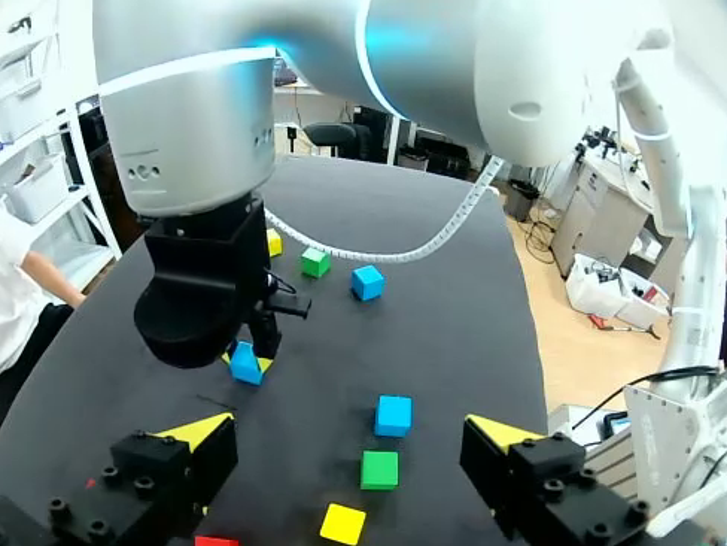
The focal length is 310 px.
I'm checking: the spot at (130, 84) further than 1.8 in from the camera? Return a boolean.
true
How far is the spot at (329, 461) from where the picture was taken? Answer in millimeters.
The depth is 251 mm.
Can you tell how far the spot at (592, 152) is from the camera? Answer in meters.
Maybe 1.574 m.
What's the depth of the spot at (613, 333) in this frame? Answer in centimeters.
Roughly 145.9 cm from the viewpoint.
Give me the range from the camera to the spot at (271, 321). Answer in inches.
Its depth is about 9.8 in.
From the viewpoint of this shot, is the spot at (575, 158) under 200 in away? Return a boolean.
true
